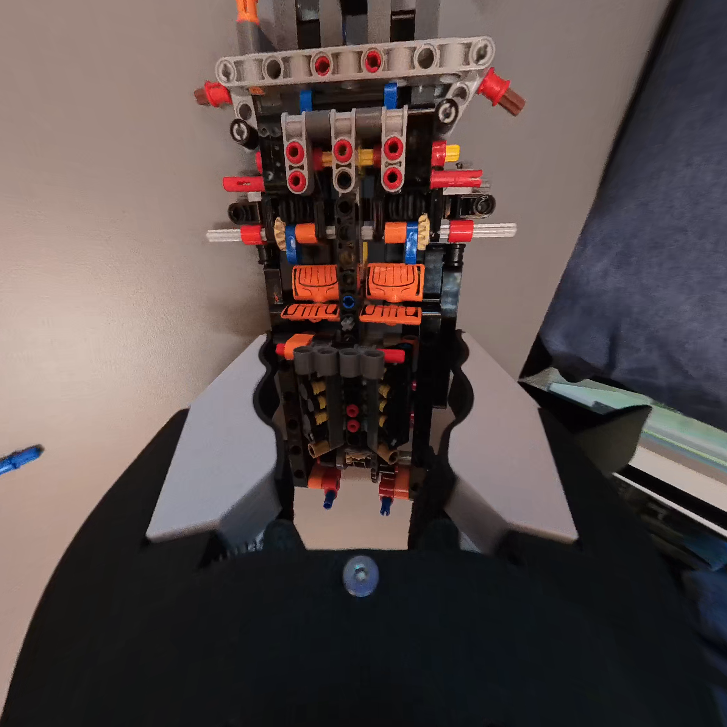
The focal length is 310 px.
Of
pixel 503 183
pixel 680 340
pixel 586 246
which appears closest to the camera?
pixel 503 183

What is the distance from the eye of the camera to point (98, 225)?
0.117 m

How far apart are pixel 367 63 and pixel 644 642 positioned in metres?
0.148

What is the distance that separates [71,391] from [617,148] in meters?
0.391

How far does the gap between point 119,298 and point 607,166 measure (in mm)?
345

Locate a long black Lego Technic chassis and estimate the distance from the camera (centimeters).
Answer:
(354,244), 11.0 centimeters

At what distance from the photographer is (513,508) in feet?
0.206

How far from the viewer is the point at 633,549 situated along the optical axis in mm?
56

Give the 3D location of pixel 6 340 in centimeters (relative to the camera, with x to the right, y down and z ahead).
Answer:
(-13.4, -0.9, 11.5)

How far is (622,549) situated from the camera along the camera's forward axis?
5.6 centimetres

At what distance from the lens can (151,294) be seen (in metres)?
0.131

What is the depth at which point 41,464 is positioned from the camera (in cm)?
13.2

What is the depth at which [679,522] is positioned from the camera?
1646 mm

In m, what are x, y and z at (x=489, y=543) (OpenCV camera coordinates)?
(0.026, 0.038, 0.064)

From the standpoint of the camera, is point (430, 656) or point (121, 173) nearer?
point (430, 656)

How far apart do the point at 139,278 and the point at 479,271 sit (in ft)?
0.656

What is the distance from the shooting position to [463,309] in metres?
0.222

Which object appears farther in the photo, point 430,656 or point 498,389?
point 498,389

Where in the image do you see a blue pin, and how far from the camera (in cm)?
(21, 458), 12.4 cm
